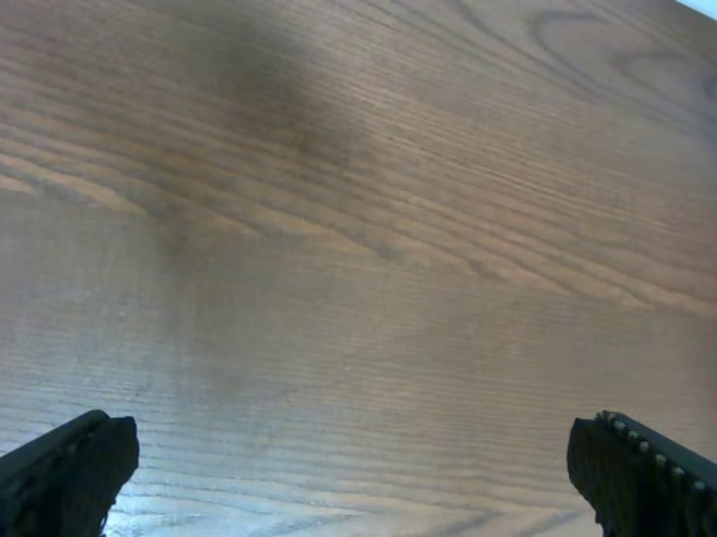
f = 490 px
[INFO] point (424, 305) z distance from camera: 0.37 meters.
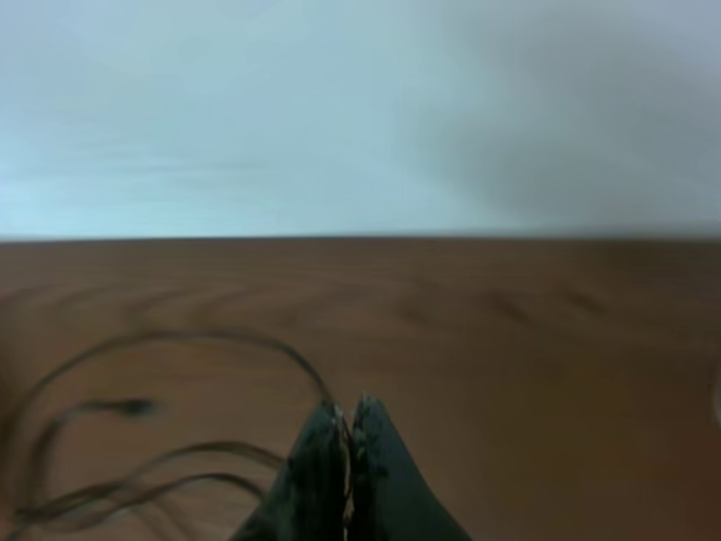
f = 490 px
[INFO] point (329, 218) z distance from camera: 0.56 meters.
